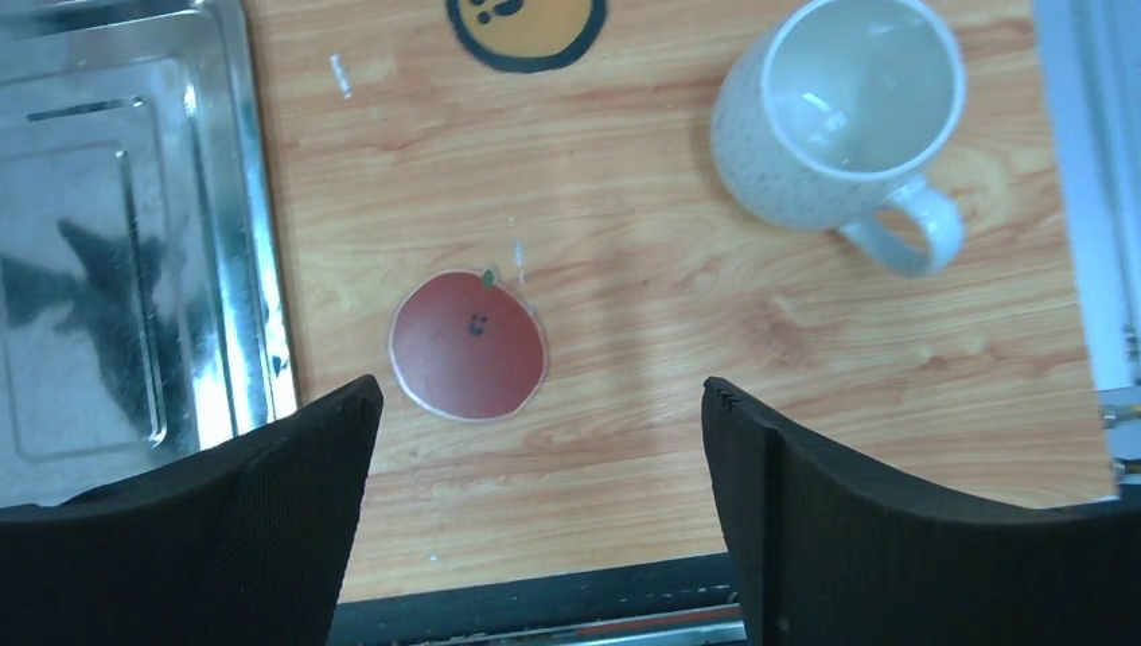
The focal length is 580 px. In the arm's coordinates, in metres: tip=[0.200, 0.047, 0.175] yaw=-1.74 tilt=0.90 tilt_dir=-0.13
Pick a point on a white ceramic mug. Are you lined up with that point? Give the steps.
White ceramic mug: at (837, 111)
Where the gripper would land, going straight down: (567, 364)
Error right in the image ~ 0.141 m
Error up in the image ~ 0.134 m
Image right, in the arm's axes = (cos(yaw), sin(yaw)) = (cos(-1.74), sin(-1.74)) = (-0.168, -0.986)
Image up, in the arm's axes = (-sin(yaw), cos(yaw)) = (0.986, -0.168)
Move = error right * image right + error up * image up = 0.141 * (-0.168, -0.986) + 0.134 * (0.986, -0.168) = (0.108, -0.162) m
Target = tip + move = (0.200, 0.047) + (0.108, -0.162) = (0.308, -0.115) m
Distance to move = sqrt(0.108**2 + (-0.162)**2) = 0.195 m
Lined up (within 0.02 m)? 0.195 >= 0.02, so no
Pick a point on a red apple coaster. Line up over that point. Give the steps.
Red apple coaster: at (464, 337)
Where the gripper would land, going straight down: (567, 364)
Error right in the image ~ -0.057 m
Error up in the image ~ 0.015 m
Image right, in the arm's axes = (cos(yaw), sin(yaw)) = (cos(-1.74), sin(-1.74)) = (-0.168, -0.986)
Image up, in the arm's axes = (-sin(yaw), cos(yaw)) = (0.986, -0.168)
Move = error right * image right + error up * image up = -0.057 * (-0.168, -0.986) + 0.015 * (0.986, -0.168) = (0.024, 0.054) m
Target = tip + move = (0.200, 0.047) + (0.024, 0.054) = (0.224, 0.101) m
Distance to move = sqrt(0.024**2 + 0.054**2) = 0.059 m
Lined up before moving (within 0.02 m)? 0.059 >= 0.02, so no
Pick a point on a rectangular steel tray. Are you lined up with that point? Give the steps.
Rectangular steel tray: at (144, 349)
Where the gripper would land, going straight down: (567, 364)
Error right in the image ~ -0.243 m
Error up in the image ~ 0.006 m
Image right, in the arm's axes = (cos(yaw), sin(yaw)) = (cos(-1.74), sin(-1.74)) = (-0.168, -0.986)
Image up, in the arm's axes = (-sin(yaw), cos(yaw)) = (0.986, -0.168)
Move = error right * image right + error up * image up = -0.243 * (-0.168, -0.986) + 0.006 * (0.986, -0.168) = (0.047, 0.239) m
Target = tip + move = (0.200, 0.047) + (0.047, 0.239) = (0.247, 0.286) m
Distance to move = sqrt(0.047**2 + 0.239**2) = 0.244 m
Lined up (within 0.02 m)? 0.244 >= 0.02, so no
